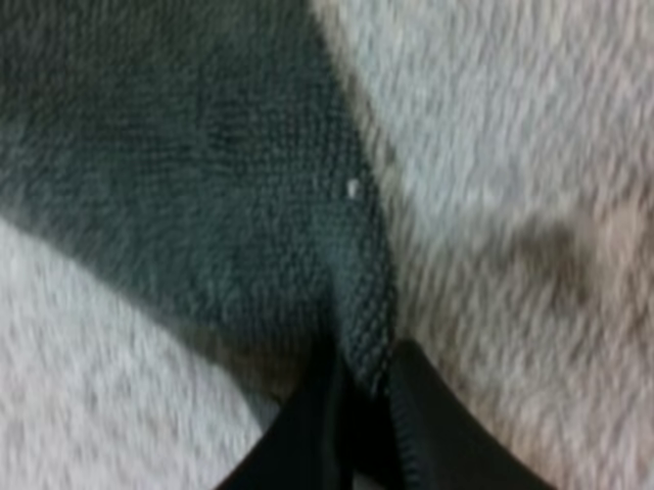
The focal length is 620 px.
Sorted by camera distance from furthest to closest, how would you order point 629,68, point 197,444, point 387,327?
1. point 197,444
2. point 387,327
3. point 629,68

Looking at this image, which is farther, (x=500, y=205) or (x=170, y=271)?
(x=170, y=271)

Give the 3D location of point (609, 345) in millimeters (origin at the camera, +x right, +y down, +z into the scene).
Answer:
(44, 15, 101)

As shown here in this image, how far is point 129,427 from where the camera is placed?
5.48 inches

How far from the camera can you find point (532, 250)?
0.102 m

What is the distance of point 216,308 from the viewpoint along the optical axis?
0.418ft

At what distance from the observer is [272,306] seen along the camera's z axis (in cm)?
12.4

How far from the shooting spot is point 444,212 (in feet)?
0.349

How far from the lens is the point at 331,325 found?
4.76 inches

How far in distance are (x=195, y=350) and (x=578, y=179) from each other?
0.081 meters

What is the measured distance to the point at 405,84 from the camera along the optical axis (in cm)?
10.5

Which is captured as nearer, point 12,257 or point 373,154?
point 373,154

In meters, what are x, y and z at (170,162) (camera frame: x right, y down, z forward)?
(-0.034, -0.019, 0.129)

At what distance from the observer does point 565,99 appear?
0.096 metres

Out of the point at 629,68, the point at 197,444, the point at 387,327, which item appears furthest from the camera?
the point at 197,444

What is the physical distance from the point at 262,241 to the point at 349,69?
3.7cm

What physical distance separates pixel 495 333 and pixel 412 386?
0.020m

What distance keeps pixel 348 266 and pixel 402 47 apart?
40mm

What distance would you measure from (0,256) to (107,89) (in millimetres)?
47

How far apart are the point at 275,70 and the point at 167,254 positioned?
44 mm

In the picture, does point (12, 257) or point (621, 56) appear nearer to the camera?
point (621, 56)

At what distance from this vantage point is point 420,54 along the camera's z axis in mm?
103

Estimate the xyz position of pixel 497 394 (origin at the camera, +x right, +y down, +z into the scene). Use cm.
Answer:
(2.8, 2.4, 10.9)
